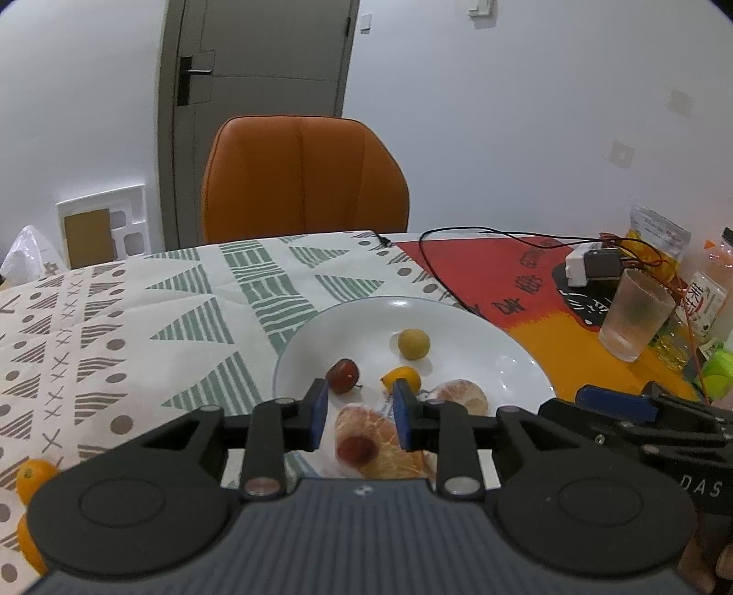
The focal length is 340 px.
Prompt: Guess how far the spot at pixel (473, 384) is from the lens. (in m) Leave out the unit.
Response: 0.256

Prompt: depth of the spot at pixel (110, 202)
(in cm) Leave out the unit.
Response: 118.4

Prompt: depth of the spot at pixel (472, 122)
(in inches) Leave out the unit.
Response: 35.4

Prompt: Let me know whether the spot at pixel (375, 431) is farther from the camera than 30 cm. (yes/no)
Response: no

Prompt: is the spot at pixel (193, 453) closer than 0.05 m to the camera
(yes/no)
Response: no

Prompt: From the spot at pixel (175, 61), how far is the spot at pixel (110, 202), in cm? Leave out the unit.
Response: 69.6

